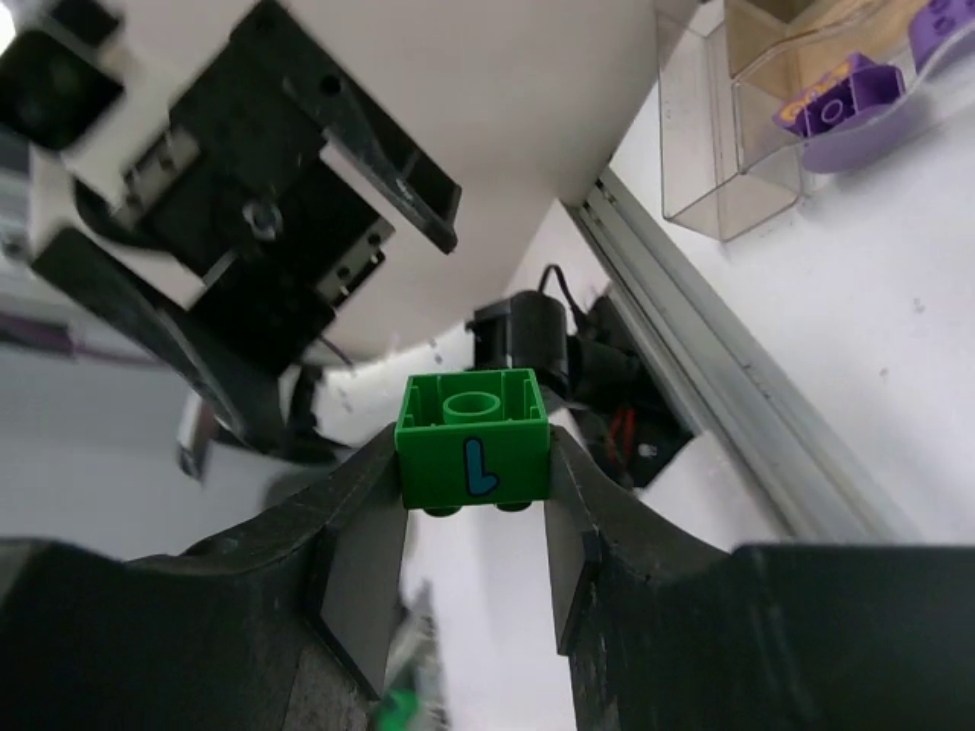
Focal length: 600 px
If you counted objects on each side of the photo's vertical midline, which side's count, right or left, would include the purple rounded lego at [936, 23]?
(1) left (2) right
(2)
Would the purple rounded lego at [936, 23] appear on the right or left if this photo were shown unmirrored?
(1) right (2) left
(1)
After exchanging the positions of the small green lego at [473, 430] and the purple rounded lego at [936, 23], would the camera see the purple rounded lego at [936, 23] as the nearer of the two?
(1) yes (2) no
(1)
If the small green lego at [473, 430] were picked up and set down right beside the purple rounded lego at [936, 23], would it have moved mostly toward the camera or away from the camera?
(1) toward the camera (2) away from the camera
(2)
